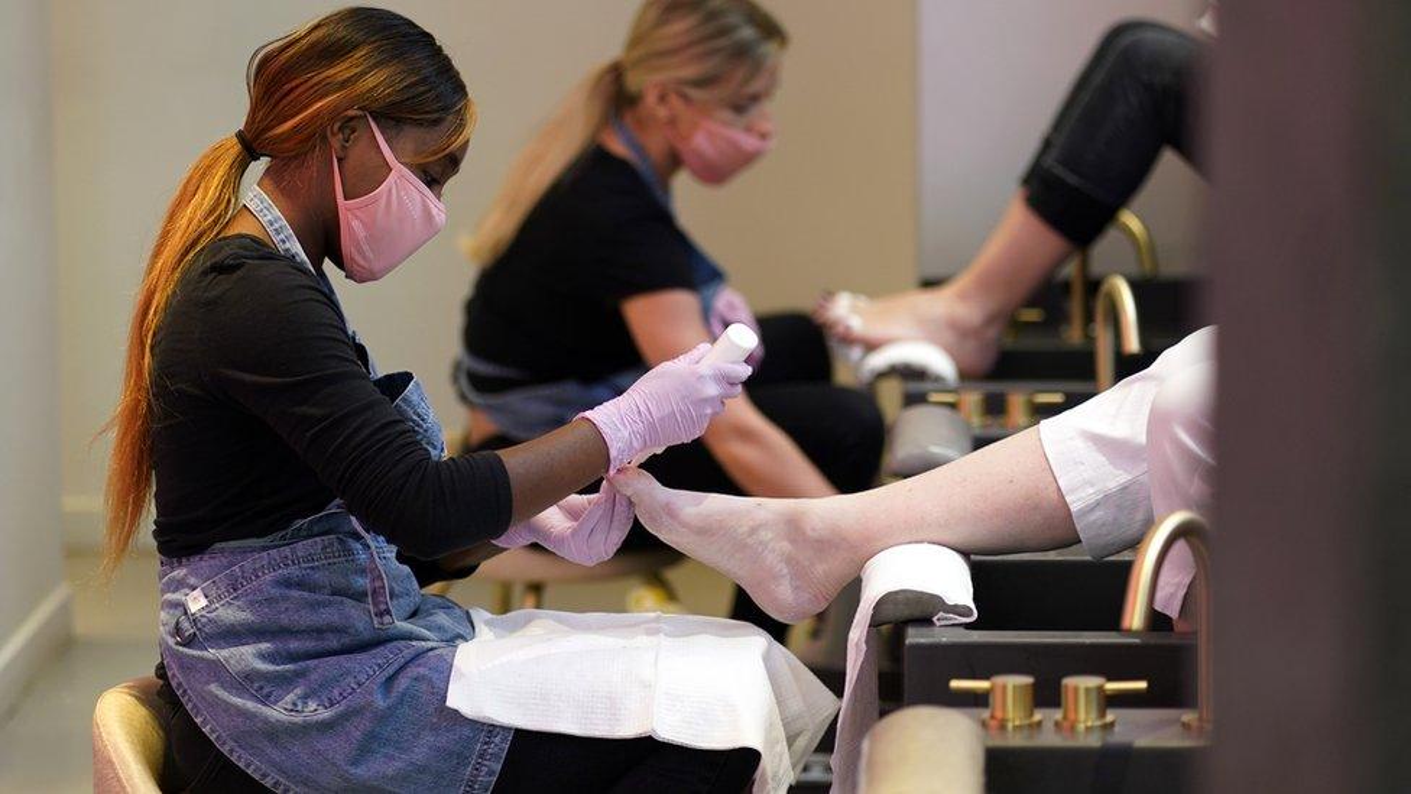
Q1. I need to know which of point (x=1355, y=177) and the pink face mask at (x=385, y=219) is farther from the camera. Answer in a sentence.
A1. Of point (x=1355, y=177) and the pink face mask at (x=385, y=219), the more remote from the camera is the pink face mask at (x=385, y=219).

Q2. I need to know which of point (x=1316, y=612) and point (x=389, y=110) is farther from the camera. Answer in a sentence.
A2. Of point (x=1316, y=612) and point (x=389, y=110), the more remote from the camera is point (x=389, y=110).

Q3. I need to know which of the white towel at (x=645, y=684) and point (x=1404, y=346) is farther from the camera. Answer in a sentence.
A3. Of the white towel at (x=645, y=684) and point (x=1404, y=346), the more remote from the camera is the white towel at (x=645, y=684).

Q4. Next, the distance between the pink latex glove at (x=667, y=405) and the white towel at (x=645, y=684). [m] Reply in plain English.
A4. Straight-line distance, the pink latex glove at (x=667, y=405) to the white towel at (x=645, y=684): 0.30 m.

Q5. depth of the pink latex glove at (x=667, y=405)
[m] Answer in a sentence.
A5. The distance from the camera to the pink latex glove at (x=667, y=405) comes out to 2.72 m.

Q6. What's the distance between the pink face mask at (x=385, y=219) and point (x=389, y=110) (m)? Answer in a sentence.
A6. The direct distance between the pink face mask at (x=385, y=219) and point (x=389, y=110) works out to 0.11 m.

Q7. distance from point (x=1355, y=177) to point (x=1316, y=612) (m)? Answer in a sentence.
A7. The actual distance between point (x=1355, y=177) and point (x=1316, y=612) is close to 0.23 m.

